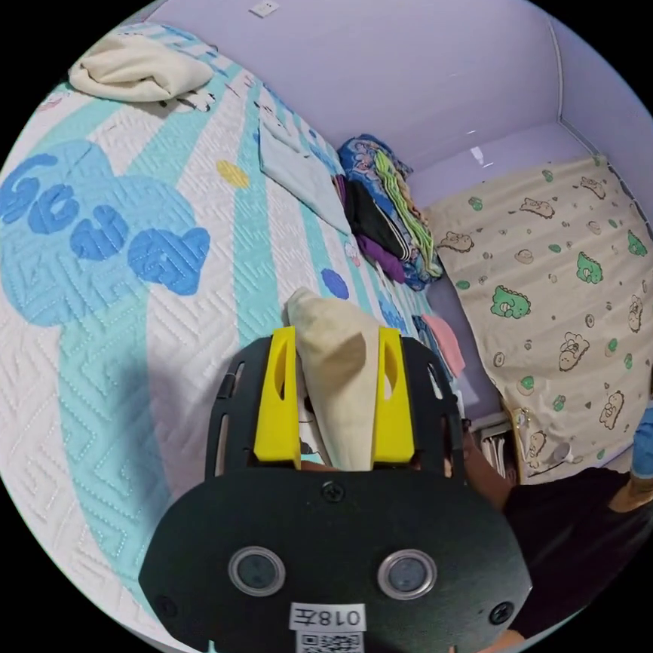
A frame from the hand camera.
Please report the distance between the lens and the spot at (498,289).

1164mm.

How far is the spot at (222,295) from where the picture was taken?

212mm.

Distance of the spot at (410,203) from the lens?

1249mm.

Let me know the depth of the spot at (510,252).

1115mm.

